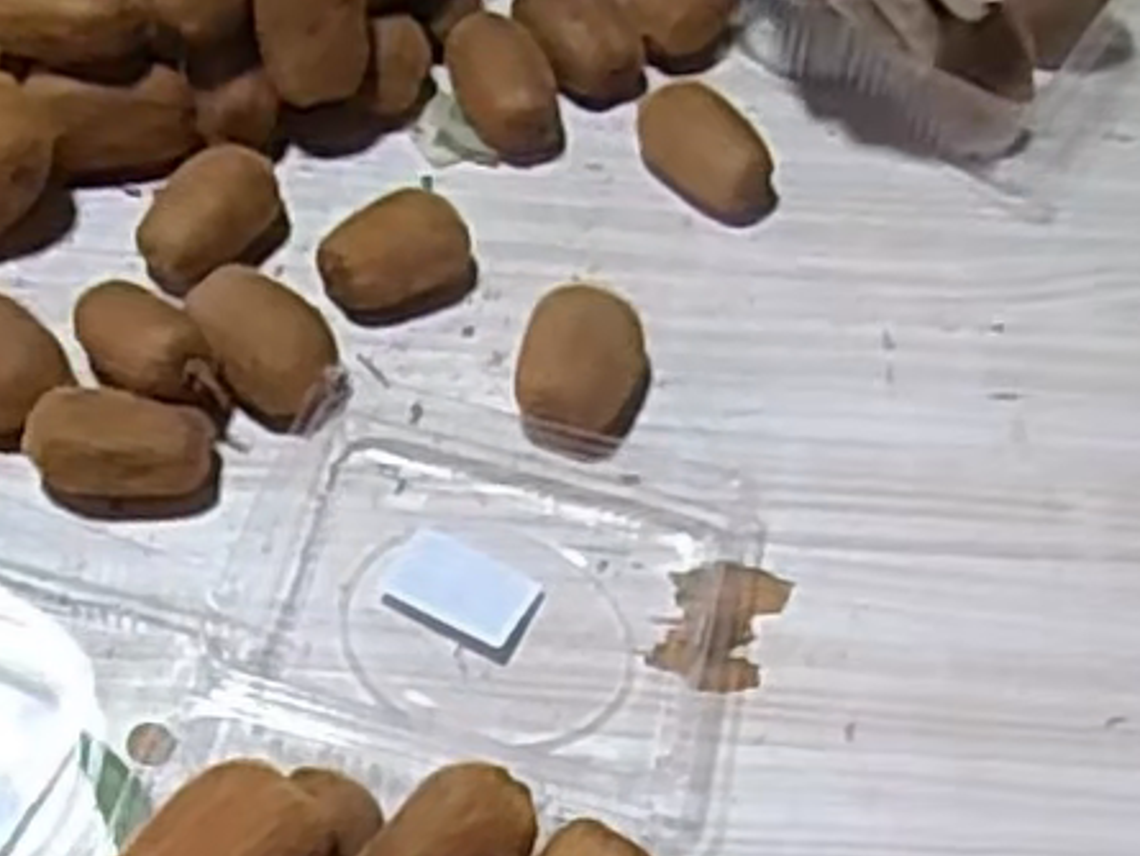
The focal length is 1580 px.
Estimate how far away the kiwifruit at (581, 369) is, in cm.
70.0
